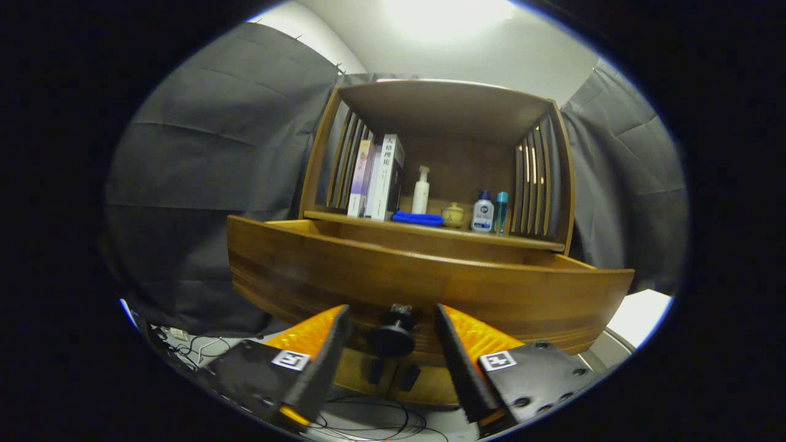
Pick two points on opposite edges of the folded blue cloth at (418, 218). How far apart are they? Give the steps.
Actual span: about 13.6 cm
Opposite edges: (392, 216), (442, 221)
Span in the image = sqrt((442 - 392)^2 + (221 - 216)^2) = 50 px
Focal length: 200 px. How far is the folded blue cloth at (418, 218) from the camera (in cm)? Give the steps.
Distance from the camera = focal length * actual span / span in the image = 200 * 13.6 / 50 = 54.4 cm
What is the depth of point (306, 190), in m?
0.392
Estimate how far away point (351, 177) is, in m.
0.568
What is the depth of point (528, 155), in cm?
47.6
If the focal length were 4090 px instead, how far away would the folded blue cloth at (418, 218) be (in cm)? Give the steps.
Distance from the camera = focal length * actual span / span in the image = 4090 * 13.6 / 50 = 1112.5 cm
